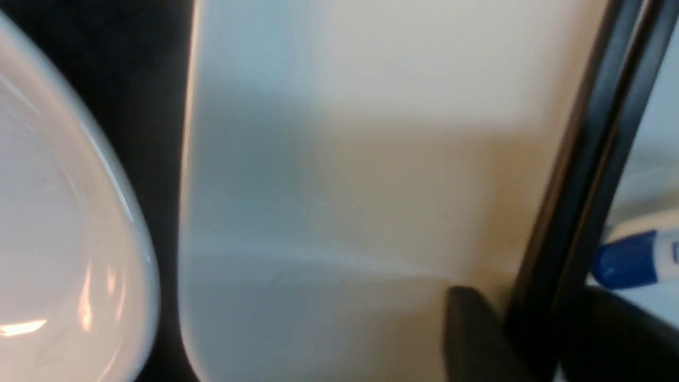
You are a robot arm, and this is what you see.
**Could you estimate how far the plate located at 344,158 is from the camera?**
I'd say 11.1 cm.

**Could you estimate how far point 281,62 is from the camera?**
I'd say 10.3 cm.

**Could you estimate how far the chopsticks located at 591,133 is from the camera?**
I'd say 9.8 cm.

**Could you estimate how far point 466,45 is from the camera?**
I'd say 10.3 cm.

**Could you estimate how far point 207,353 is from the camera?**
I'd say 11.7 cm.

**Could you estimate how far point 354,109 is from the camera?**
I'd say 10.8 cm.

